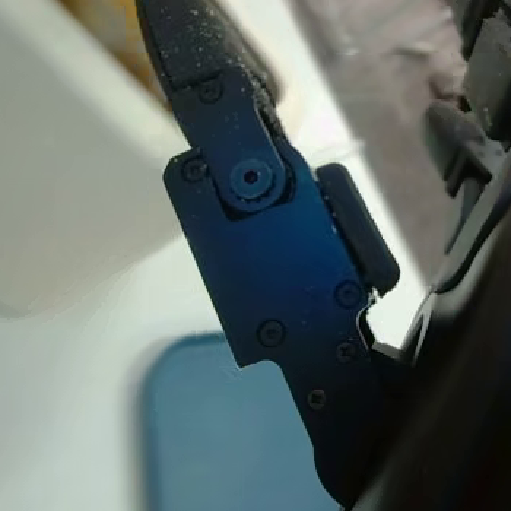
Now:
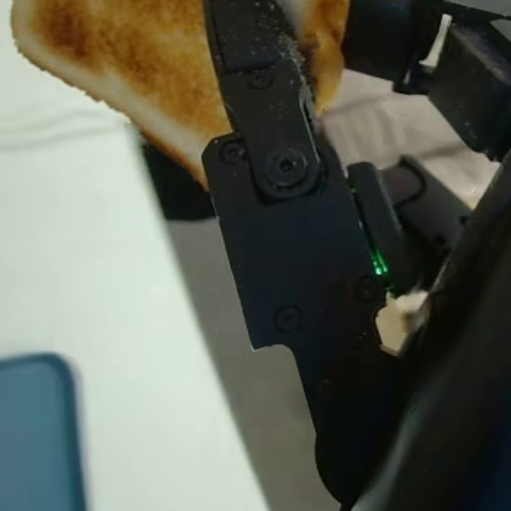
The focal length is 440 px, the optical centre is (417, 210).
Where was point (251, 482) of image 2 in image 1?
hidden
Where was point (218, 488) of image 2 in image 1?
hidden
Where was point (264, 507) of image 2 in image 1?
out of view
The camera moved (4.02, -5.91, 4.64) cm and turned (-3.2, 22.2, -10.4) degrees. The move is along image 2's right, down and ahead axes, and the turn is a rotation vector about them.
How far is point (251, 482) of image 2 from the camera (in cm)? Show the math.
Match in image 1: hidden, so can't triangulate
Depth ≈ 58.1 cm
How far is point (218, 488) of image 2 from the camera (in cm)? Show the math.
Match in image 1: hidden, so can't triangulate
Depth ≈ 51.6 cm
